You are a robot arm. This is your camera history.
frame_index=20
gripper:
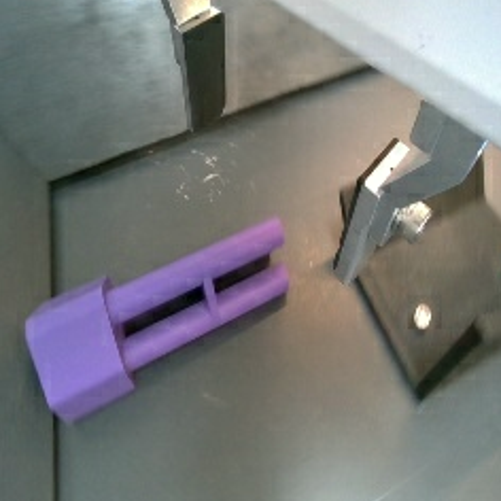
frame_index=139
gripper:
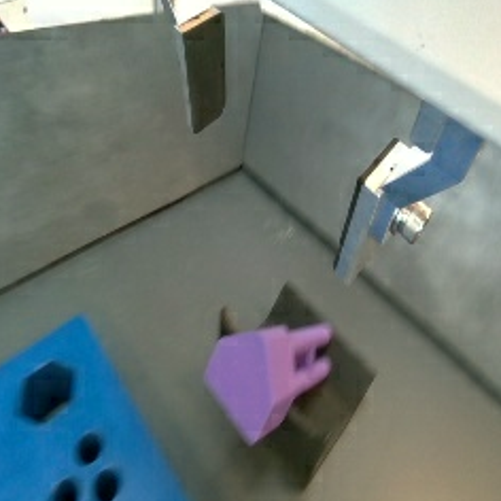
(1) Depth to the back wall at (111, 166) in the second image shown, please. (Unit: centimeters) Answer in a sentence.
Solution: In camera coordinates, the back wall at (111, 166) in the second image shown has a depth of 44.2 cm.
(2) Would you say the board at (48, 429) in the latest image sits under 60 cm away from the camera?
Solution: yes
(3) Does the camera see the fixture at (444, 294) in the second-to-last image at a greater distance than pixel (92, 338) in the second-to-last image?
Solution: yes
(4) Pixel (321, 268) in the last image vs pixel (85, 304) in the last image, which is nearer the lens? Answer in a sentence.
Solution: Pixel (321, 268) in the last image and pixel (85, 304) in the last image differ in depth, and the closer of them is pixel (85, 304) in the last image.
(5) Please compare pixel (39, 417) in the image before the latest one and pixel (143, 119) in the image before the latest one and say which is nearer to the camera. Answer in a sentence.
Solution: Comparing how far pixel (39, 417) in the image before the latest one and pixel (143, 119) in the image before the latest one are from the camera, the nearer is pixel (39, 417) in the image before the latest one.
